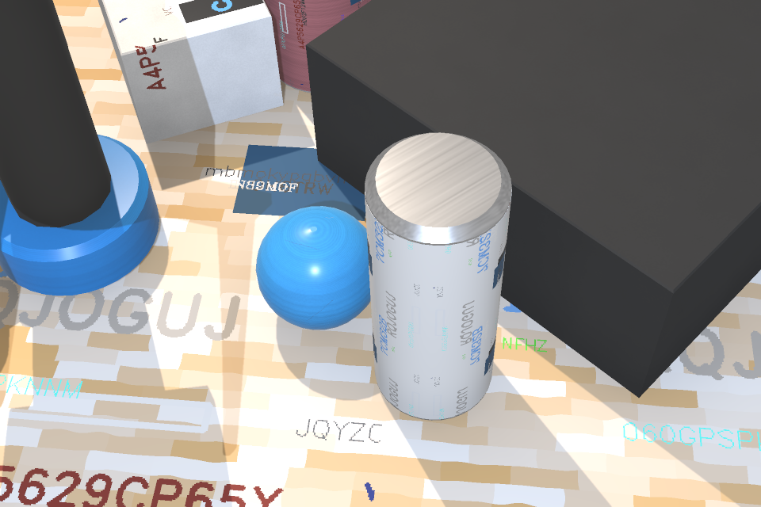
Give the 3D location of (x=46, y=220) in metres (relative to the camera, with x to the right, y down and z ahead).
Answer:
(-0.155, -0.015, 0.501)

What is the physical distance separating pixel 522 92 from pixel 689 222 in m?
0.098

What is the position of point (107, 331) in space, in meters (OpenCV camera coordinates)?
(-0.129, 0.037, 0.511)

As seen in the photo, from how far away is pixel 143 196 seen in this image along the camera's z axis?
0.519m

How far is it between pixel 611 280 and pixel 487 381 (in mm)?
73

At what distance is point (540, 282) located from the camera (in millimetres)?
483

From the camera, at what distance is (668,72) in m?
0.490

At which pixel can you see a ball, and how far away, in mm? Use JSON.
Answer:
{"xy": [315, 268], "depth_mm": 466}

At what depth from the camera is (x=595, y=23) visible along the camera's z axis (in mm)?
511

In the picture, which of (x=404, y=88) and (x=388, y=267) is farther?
(x=404, y=88)

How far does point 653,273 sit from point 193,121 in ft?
0.900

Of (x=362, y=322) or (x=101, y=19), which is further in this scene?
(x=101, y=19)

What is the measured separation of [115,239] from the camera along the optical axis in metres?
0.504

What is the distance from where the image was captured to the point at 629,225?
0.437 meters

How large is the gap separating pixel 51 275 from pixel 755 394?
326mm

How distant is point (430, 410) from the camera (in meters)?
0.466

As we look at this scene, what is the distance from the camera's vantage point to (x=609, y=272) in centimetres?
43.9

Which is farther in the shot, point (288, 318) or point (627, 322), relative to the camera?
point (288, 318)
